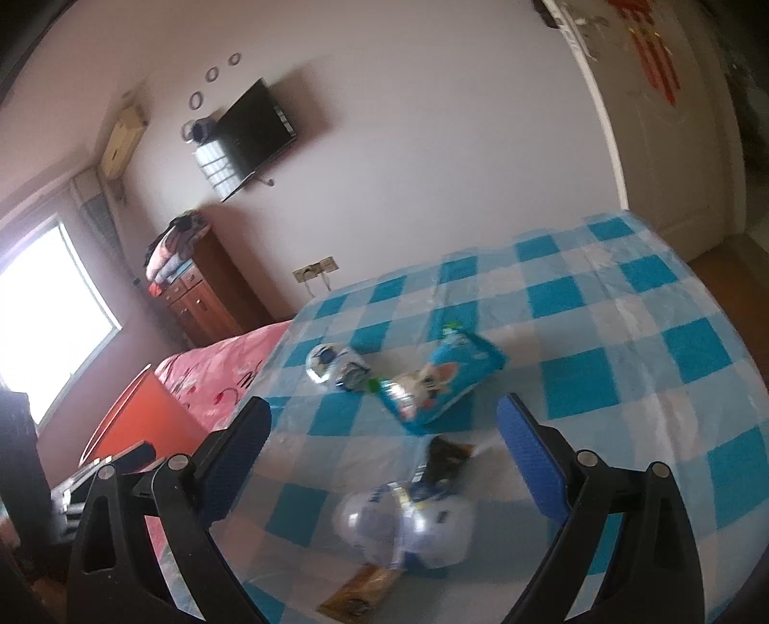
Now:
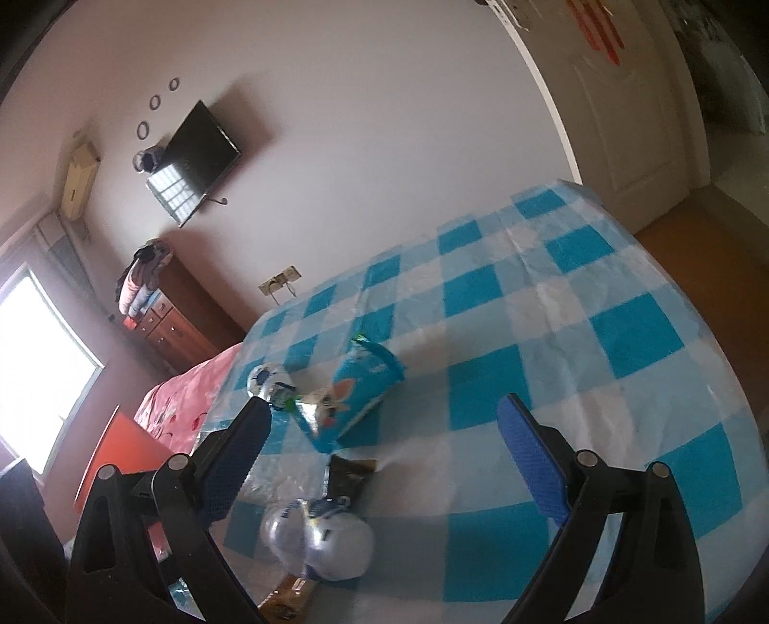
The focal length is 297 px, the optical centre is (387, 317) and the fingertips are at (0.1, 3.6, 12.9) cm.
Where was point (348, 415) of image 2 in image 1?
[447, 399]
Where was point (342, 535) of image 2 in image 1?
[459, 518]
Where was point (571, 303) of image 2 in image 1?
[645, 318]
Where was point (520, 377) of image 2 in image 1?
[609, 375]
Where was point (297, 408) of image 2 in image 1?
[382, 388]
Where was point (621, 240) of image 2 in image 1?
[682, 271]
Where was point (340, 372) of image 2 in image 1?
[441, 355]
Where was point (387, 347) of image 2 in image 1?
[485, 338]
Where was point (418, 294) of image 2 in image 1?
[502, 294]
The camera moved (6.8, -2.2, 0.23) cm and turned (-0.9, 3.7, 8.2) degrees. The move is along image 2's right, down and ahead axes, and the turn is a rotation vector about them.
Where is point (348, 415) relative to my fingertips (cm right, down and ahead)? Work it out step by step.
Match in image 1: (447, 399)
Lens distortion: small
Without the rotation = (447, 399) rotated by (0.9, -3.7, -8.2) degrees = (438, 385)
Parallax in x = 438 - 348 = 90 px
Pixels from centre = 438 - 387 = 51 px
Depth = (focal length × move right - pixels from centre × move ahead) / parallax = (297 × 6.8 - 51 × 0.23) / 90 = (2019.6 - 11.73) / 90 = 2007.87 / 90 = 22.3 cm
Right of the camera ≈ -3.1 cm
Down from the camera ≈ 7.7 cm
From the fingertips = (right, down, depth) - fingertips = (-3.1, 7.7, 22.3) - (0.1, 3.6, 12.9) = (-3.2, 4.1, 9.4) cm
Between the fingers? no
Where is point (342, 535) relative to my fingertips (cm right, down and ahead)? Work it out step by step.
Match in image 1: (459, 518)
Lens distortion: too large to triangulate
Depth ≈ 12.7 cm
Right of the camera ≈ -2.4 cm
Down from the camera ≈ 11.8 cm
From the fingertips = (right, down, depth) - fingertips = (-2.4, 11.8, 12.7) - (0.1, 3.6, 12.9) = (-2.5, 8.2, -0.2) cm
Between the fingers? no
